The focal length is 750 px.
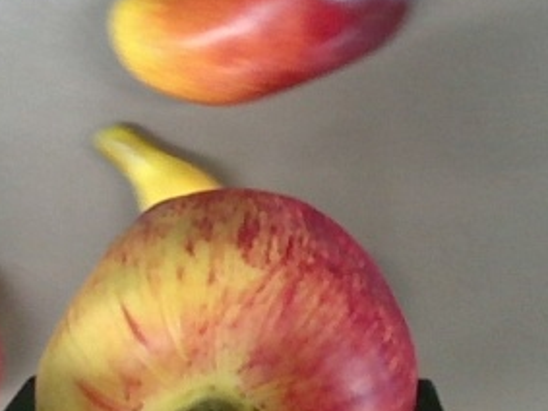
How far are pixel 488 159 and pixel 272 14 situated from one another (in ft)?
0.480

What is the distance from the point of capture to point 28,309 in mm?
377

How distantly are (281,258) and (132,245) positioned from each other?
0.087ft

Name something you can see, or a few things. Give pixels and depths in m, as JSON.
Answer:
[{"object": "apple", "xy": [225, 394], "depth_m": 0.125}]

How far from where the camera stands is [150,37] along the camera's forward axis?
29.0 centimetres

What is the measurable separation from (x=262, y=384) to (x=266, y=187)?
243 mm

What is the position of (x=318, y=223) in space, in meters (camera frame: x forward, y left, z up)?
(0.143, -0.008, -0.003)

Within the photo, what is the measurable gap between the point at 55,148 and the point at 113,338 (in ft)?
0.797

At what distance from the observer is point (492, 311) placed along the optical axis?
0.397 metres

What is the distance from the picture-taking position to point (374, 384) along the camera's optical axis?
0.127 metres

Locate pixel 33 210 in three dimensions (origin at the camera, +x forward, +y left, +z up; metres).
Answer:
(0.359, 0.115, -0.002)

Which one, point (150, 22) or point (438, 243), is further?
point (438, 243)

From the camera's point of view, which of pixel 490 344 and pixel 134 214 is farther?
pixel 490 344

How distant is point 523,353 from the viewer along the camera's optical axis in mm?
408

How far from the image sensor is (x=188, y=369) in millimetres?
123

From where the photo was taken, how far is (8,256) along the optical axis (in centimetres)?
36.7

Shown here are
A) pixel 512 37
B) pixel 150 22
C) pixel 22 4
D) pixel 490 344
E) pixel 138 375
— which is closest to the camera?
pixel 138 375

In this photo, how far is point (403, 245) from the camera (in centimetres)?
38.1
